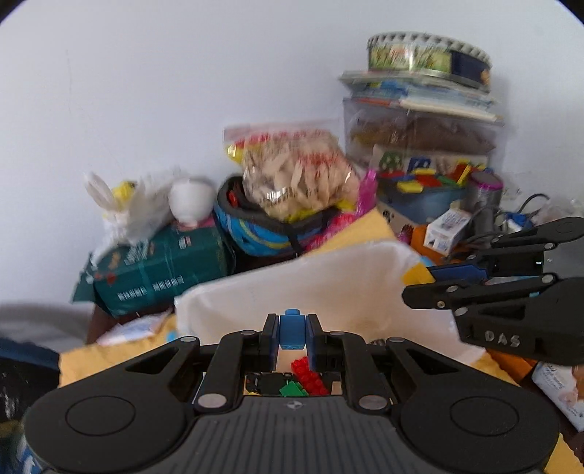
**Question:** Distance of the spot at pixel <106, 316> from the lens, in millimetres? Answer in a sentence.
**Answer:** The camera sees the spot at pixel <106, 316> at a depth of 434 mm.

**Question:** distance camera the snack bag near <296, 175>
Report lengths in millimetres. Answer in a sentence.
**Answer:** Looking through the camera, the snack bag near <296, 175> is about 453 mm away.

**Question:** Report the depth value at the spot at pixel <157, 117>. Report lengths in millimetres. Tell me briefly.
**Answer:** The depth of the spot at pixel <157, 117> is 446 mm.

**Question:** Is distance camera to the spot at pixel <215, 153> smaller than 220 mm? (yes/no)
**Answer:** no

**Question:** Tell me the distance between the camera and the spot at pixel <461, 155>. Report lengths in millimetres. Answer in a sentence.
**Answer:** The z-distance from the camera to the spot at pixel <461, 155> is 459 mm.

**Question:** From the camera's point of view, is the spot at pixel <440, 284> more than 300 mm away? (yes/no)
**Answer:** no

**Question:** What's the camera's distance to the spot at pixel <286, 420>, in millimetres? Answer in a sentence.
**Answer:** From the viewpoint of this photo, the spot at pixel <286, 420> is 54 mm away.

